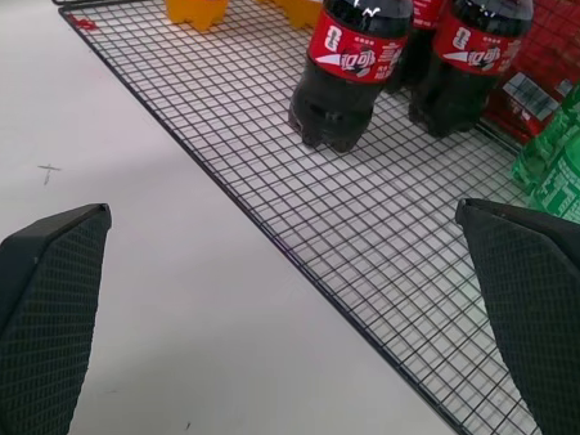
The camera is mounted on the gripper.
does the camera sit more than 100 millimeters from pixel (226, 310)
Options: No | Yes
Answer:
Yes
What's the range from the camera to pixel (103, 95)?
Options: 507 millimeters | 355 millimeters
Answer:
355 millimeters
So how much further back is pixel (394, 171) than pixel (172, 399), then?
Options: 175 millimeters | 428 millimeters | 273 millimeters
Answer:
175 millimeters
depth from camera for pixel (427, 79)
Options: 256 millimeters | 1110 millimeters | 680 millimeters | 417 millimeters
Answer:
417 millimeters
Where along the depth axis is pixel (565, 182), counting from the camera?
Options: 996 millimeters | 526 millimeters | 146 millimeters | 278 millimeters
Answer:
278 millimeters
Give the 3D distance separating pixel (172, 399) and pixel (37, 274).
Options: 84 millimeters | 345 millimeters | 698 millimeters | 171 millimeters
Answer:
171 millimeters
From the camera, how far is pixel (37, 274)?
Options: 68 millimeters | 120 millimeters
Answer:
68 millimeters
